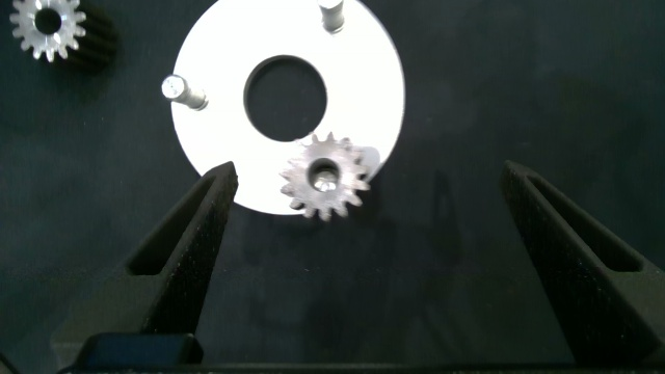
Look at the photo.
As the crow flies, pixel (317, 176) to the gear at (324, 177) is 4 millimetres.
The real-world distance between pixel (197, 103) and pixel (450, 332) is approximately 208 millimetres.
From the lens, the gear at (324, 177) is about 180 millimetres away.
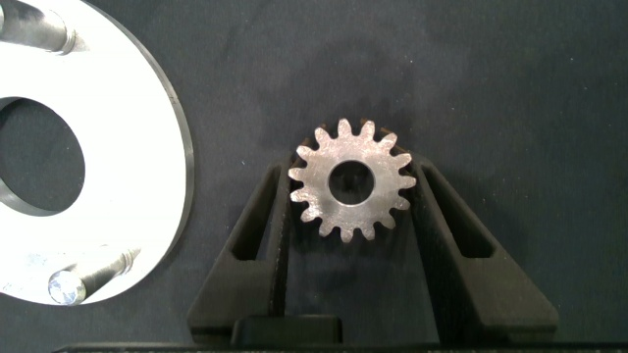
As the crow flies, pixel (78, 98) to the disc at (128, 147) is 26 millimetres.
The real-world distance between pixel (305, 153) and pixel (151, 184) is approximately 69 millimetres.
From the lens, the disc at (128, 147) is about 128 millimetres away.
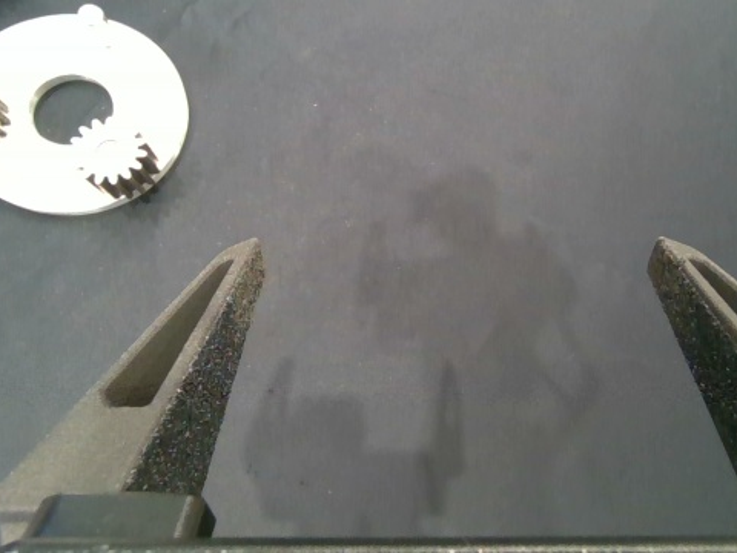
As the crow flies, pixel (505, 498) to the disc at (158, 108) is 336 millimetres.
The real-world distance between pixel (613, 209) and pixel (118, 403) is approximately 355 millimetres.
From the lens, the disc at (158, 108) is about 338 millimetres away.
